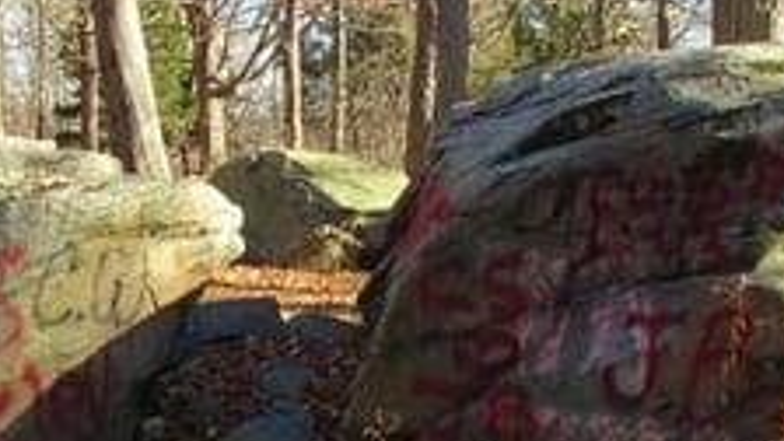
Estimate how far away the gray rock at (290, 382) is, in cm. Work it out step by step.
Opposite edges: (257, 384), (314, 384)
True size ≈ 30.3 cm
Size in the image = 314 - 257 = 57 px
Focal length ≈ 1500 px
Depth = focal length * true size / size in the image = 1500 * 30.3 / 57 = 797.4 cm
